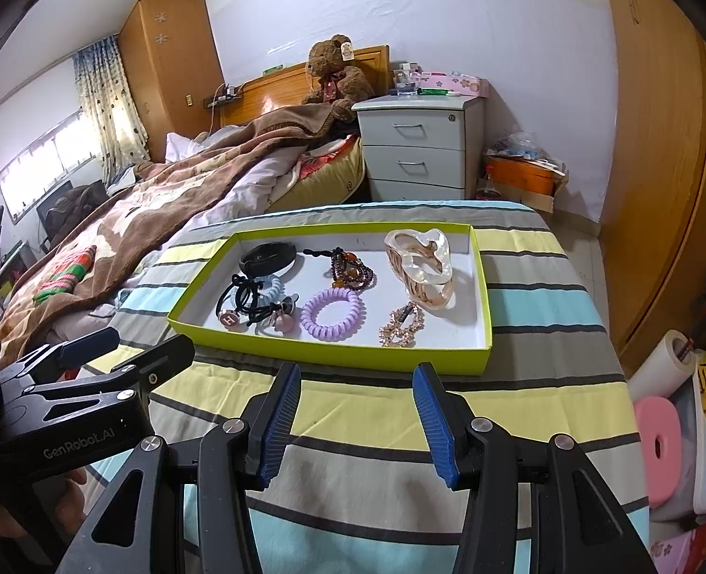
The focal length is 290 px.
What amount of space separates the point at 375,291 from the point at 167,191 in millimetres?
1194

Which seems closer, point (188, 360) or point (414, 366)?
point (188, 360)

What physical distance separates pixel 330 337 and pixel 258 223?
0.883 feet

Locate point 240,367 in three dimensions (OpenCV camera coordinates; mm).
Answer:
(-95, 67, 225)

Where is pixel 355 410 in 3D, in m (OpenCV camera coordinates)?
(0.002, 0.083, 0.183)

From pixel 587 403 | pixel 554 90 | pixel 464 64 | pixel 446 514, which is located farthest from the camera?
pixel 464 64

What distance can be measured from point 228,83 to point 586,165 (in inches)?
94.50

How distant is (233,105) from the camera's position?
1.711 m

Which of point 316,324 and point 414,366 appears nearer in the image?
point 414,366

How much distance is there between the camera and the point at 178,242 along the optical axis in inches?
17.61

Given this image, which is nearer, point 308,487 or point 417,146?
point 308,487

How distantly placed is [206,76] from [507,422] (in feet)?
8.419

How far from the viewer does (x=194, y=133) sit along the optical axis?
1.728 m

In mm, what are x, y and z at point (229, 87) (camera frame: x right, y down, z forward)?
(-891, -1449, 1593)

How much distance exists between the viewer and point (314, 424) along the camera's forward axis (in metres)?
0.179

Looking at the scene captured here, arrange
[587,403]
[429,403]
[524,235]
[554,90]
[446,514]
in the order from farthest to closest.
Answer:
[554,90] > [524,235] > [587,403] > [446,514] > [429,403]

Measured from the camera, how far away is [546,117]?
2.892ft

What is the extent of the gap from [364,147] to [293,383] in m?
1.061

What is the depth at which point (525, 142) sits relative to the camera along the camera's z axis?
3.177 ft

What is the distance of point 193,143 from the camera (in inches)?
61.09

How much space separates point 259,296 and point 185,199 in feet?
2.655

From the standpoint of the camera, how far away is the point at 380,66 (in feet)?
3.495

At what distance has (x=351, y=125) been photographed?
3.411 feet
